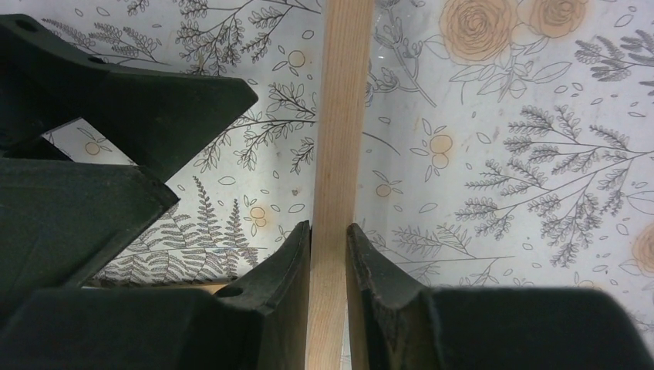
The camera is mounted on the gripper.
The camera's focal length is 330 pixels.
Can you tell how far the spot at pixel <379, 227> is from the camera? approx. 20.7 cm
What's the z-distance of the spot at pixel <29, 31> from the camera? approx. 15.2 cm
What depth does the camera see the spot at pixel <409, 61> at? approx. 17.9 cm
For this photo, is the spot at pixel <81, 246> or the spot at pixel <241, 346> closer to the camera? the spot at pixel <241, 346>
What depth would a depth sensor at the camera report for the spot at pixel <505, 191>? approx. 19.8 cm
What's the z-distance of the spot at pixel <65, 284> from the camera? approx. 8.0 cm
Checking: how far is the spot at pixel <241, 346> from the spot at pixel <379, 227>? approx. 17.0 cm
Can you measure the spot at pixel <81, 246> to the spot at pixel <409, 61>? approx. 16.6 cm
